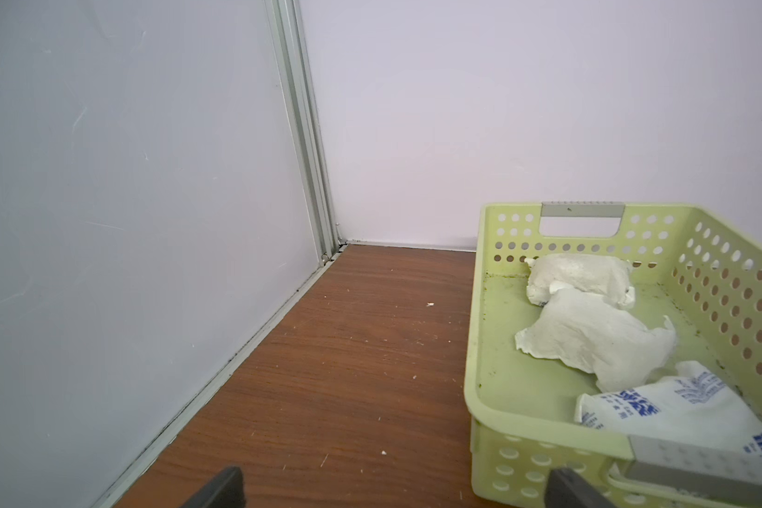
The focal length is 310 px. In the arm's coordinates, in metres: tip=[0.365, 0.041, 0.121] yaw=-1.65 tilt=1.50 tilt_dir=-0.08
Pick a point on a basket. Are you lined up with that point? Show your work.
Basket: pixel (751, 313)
Spot straight below the gripper: below the picture
Offset right in the picture ~ 0.276 m
Offset up in the picture ~ 0.143 m
Picture right, in the arm's axes = (cos(yaw), sin(yaw)) = (cos(-1.65), sin(-1.65)) = (-0.079, -0.997)
Picture up, in the arm's axes = (-sin(yaw), cos(yaw)) = (0.997, -0.079)
Move = offset right * picture right + offset up * picture up = 0.276 * (-0.079, -0.997) + 0.143 * (0.997, -0.079) = (0.121, -0.286) m
Goal = tip + move = (0.365, 0.041) + (0.121, -0.286) = (0.486, -0.245) m
Length of the move = sqrt(0.121**2 + (-0.286)**2) = 0.311 m
Lined up (within 0.02 m)? 0.311 >= 0.02, so no
